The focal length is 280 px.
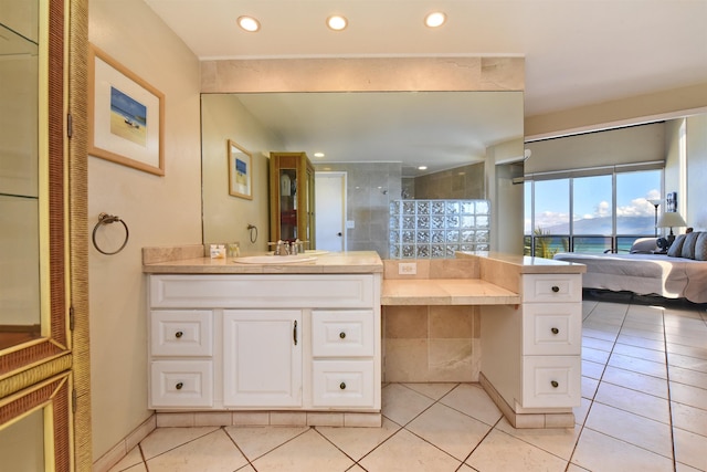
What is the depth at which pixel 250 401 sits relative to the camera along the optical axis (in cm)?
143

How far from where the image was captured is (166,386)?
1444 mm

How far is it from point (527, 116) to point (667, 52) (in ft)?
3.11

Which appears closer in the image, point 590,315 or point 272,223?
point 272,223

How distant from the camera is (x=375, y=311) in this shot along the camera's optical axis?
1.42 metres

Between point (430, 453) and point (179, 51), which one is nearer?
point (430, 453)

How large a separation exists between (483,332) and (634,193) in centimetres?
674

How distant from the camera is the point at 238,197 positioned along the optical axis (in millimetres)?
1965

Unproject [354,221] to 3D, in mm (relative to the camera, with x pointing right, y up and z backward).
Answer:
(4, 103, -2012)

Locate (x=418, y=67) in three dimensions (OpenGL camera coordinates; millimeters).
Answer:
(425, 1105, -1847)

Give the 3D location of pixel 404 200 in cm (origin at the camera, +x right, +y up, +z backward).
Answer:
(37, 25, -202)

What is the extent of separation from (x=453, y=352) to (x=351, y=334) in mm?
880

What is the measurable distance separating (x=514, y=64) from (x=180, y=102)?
2.11 m

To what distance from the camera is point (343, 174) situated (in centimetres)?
198

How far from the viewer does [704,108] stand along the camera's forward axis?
2.16m

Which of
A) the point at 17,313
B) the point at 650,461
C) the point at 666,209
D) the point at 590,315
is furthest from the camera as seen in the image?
the point at 666,209

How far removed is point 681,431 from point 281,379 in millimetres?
2022

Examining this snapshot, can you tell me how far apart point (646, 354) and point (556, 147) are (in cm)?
580

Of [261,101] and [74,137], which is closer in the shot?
[74,137]

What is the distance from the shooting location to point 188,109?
5.75 feet

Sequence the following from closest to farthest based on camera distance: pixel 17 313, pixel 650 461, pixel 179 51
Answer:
pixel 17 313 → pixel 650 461 → pixel 179 51

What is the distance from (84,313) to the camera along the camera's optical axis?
81cm

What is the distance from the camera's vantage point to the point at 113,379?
4.14 ft
